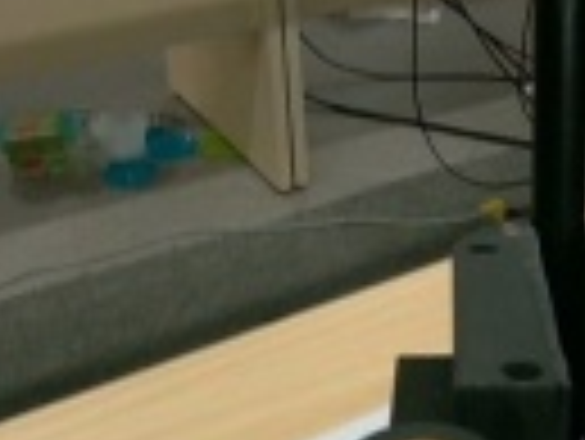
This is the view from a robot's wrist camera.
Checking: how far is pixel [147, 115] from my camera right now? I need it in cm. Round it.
Approx. 210 centimetres.

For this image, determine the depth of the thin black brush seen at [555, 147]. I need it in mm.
Approx. 100 millimetres.

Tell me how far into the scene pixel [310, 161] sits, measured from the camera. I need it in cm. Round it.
Approx. 198 centimetres.

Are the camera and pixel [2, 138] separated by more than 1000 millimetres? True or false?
True.

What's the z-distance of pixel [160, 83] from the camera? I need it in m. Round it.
Approx. 2.24 metres.

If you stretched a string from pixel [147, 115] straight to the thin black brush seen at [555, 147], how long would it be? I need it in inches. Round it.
Approx. 80 inches.

